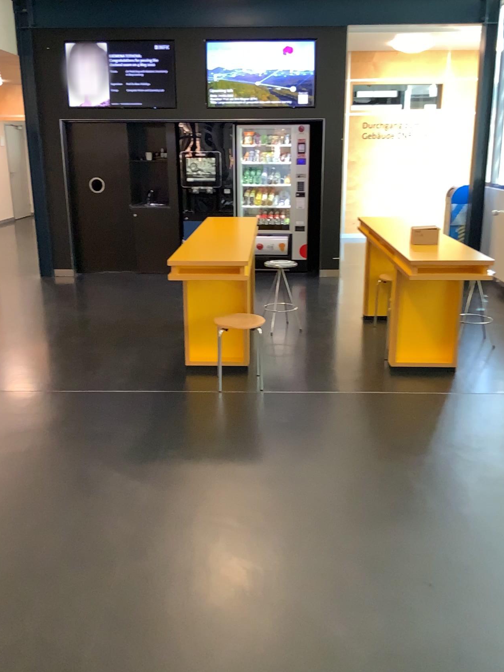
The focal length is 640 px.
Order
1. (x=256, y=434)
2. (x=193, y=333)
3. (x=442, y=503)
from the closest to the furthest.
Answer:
(x=442, y=503), (x=256, y=434), (x=193, y=333)

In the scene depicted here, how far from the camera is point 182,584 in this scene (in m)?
2.41

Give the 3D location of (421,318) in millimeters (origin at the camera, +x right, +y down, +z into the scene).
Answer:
(1198, -126, 4484)

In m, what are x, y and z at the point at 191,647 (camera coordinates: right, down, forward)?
(-0.20, 1.01, 2.12)

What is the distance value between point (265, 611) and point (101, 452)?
4.79 feet

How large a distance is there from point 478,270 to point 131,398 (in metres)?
2.35

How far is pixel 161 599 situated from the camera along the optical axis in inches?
91.7

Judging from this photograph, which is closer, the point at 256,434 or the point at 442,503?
the point at 442,503

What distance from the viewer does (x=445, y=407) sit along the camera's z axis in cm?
397

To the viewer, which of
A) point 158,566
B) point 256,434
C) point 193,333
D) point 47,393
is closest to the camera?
point 158,566

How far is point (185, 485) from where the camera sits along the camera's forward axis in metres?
3.09

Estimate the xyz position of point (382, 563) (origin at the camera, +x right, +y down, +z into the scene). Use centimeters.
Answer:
(51, 89, 252)

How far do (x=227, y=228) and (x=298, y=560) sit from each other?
7.46 feet

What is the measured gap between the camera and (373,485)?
3093 mm

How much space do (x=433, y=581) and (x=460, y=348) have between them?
2859 millimetres

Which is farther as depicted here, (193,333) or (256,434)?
(193,333)

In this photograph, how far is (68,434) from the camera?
3.61 m

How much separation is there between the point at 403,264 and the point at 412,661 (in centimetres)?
247

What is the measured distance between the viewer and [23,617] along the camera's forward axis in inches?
88.6

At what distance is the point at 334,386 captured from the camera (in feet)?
14.2

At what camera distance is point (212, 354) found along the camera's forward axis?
4.65m

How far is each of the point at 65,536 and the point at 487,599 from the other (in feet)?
5.48

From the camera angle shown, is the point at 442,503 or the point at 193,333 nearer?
the point at 442,503
